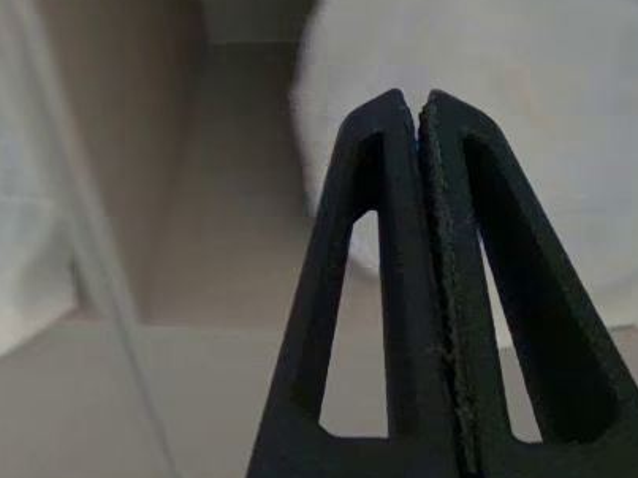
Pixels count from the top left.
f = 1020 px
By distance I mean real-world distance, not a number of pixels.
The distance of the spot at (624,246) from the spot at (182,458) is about 468 mm.
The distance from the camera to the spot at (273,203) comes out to 891 mm.
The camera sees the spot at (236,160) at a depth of 920 mm.
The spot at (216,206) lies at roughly 892 mm from the camera.
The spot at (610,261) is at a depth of 771 mm.
